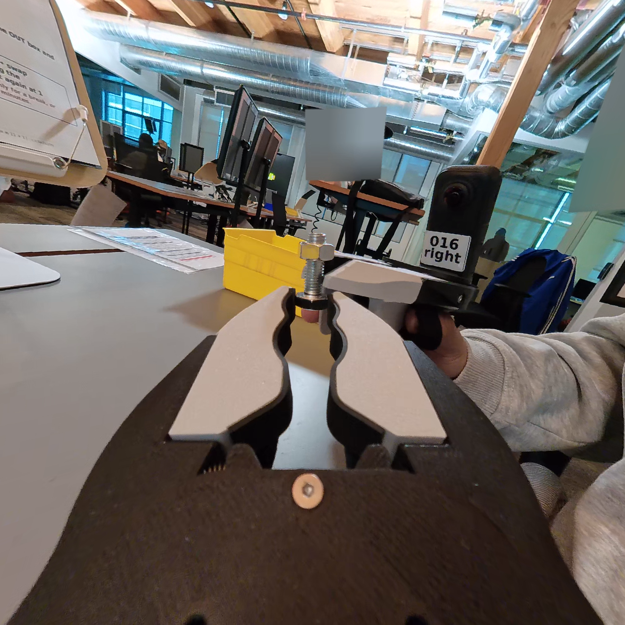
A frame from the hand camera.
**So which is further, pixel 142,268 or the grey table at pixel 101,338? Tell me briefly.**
pixel 142,268

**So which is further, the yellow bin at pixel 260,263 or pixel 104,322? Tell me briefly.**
the yellow bin at pixel 260,263

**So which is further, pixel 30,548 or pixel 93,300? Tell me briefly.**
pixel 93,300

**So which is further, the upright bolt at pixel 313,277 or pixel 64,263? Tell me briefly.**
pixel 64,263

